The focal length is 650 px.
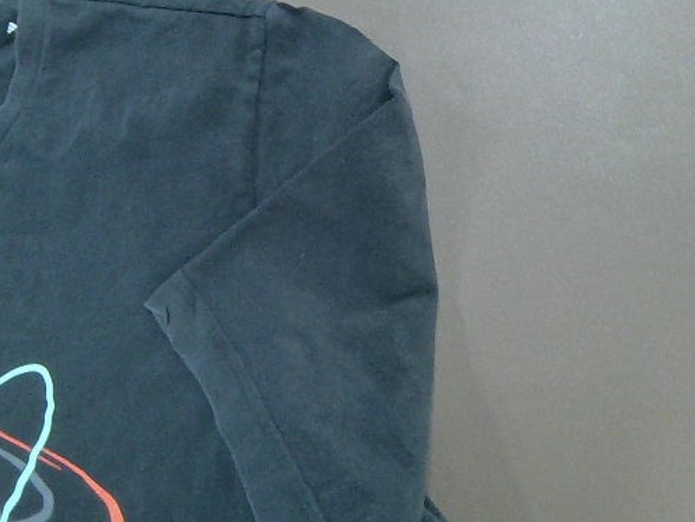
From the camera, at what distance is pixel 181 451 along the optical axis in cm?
28.4

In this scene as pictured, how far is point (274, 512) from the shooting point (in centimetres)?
24.3

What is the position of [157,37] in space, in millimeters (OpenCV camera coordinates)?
(-93, -110, 309)

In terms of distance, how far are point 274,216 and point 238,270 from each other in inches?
1.12

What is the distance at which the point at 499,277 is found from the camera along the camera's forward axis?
0.262 meters

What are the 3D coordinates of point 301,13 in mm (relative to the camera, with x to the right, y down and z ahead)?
(-21, -113, 290)

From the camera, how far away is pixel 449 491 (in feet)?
0.842

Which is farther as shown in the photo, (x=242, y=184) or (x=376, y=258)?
(x=242, y=184)

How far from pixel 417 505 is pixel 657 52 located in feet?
0.645

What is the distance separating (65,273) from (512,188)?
211 mm

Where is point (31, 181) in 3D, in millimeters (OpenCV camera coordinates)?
(-158, -40, 317)

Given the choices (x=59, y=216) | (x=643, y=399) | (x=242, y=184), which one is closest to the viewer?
(x=643, y=399)

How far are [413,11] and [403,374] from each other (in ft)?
0.515

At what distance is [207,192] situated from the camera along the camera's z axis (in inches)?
11.54

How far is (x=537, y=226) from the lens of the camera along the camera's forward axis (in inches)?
10.24

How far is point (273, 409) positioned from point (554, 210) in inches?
5.38

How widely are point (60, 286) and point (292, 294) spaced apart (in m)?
0.121

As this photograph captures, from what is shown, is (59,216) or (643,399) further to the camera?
(59,216)

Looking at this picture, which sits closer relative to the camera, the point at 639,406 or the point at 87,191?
the point at 639,406

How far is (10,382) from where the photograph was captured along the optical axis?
31.0 cm

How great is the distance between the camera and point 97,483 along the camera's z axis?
0.959 ft

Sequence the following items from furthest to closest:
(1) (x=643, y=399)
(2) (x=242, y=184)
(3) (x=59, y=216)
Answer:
(3) (x=59, y=216), (2) (x=242, y=184), (1) (x=643, y=399)

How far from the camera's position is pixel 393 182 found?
26.2 centimetres
